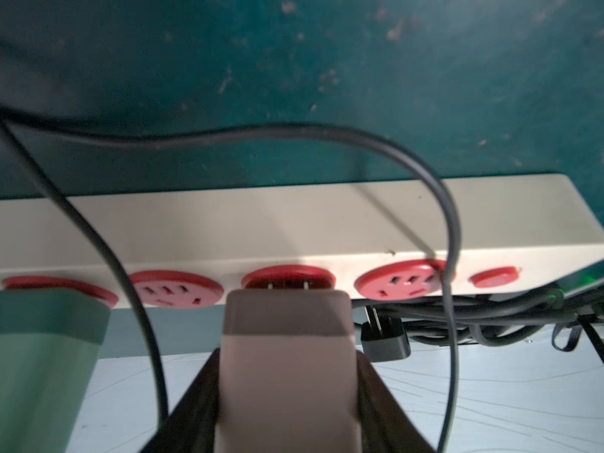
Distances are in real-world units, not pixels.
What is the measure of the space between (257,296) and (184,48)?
63mm

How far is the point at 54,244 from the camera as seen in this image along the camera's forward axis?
7.8cm

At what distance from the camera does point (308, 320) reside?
79 millimetres

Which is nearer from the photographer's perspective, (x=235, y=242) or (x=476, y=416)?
(x=235, y=242)

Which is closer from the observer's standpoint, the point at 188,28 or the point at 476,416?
the point at 188,28

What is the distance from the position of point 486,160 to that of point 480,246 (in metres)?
0.026

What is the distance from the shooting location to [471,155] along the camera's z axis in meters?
0.079

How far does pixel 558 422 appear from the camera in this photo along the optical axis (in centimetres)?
43.5

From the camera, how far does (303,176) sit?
0.261ft

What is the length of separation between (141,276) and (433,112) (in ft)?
0.306

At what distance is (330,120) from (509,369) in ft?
1.929

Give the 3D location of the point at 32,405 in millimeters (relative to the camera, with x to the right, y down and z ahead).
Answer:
(-76, 47, 69)

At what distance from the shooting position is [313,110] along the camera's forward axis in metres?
0.060

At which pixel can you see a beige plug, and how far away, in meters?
(288, 313), 0.080 meters

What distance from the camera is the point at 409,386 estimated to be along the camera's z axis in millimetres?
458

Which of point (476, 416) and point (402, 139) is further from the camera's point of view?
point (476, 416)

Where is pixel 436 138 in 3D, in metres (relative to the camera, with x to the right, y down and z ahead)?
(0.037, -0.023, 0.071)

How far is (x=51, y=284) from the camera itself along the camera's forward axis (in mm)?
82

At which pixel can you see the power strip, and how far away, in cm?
(283,223), 7.9 cm
